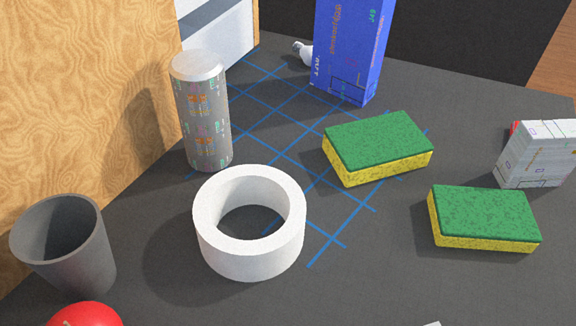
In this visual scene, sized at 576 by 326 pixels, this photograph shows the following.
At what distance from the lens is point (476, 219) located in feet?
1.368

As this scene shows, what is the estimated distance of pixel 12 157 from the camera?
1.081ft

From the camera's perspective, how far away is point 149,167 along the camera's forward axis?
0.487 m

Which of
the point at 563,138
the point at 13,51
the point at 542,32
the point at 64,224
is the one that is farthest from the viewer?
the point at 542,32

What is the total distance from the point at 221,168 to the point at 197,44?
0.160m

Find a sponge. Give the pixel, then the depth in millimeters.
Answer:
(482,219), 418 millimeters

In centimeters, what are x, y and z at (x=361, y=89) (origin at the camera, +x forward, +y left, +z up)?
(55.0, -9.6, 9.6)

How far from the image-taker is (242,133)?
0.529m

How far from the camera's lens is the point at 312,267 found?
1.325 feet

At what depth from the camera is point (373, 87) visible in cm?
56.9

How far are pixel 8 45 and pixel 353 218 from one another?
1.102 ft

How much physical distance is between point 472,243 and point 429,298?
0.243 feet

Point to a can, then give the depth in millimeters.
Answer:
(202, 108), 410 millimeters

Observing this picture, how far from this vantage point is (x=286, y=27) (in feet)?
3.284

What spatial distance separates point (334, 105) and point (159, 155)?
23.8cm

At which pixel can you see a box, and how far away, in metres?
(538, 154), 0.437 metres

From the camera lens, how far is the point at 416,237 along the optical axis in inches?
16.96

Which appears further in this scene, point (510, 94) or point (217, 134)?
point (510, 94)

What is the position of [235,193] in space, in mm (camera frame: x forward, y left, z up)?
(432, 54, -31)

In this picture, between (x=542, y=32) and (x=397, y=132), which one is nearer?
(x=397, y=132)
